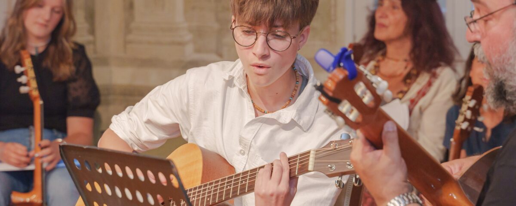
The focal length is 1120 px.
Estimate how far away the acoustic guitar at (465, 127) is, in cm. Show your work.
Edges: (478, 84), (453, 159)
True span ≈ 20.5 cm
Span in pixels = √((478 − 453)² + (159 − 84)²) = 79 px
Distance from the camera = focal length × true span ÷ span in pixels = 1120 × 20.5 ÷ 79 = 290.6 cm
